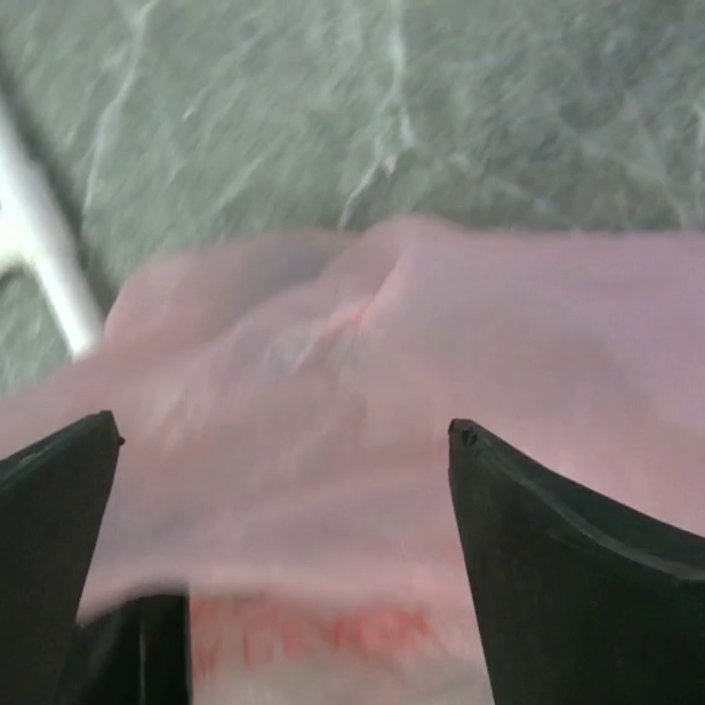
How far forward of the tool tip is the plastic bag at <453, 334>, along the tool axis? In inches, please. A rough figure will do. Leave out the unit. 3
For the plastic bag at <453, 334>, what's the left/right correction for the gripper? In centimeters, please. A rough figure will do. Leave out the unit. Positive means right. +6
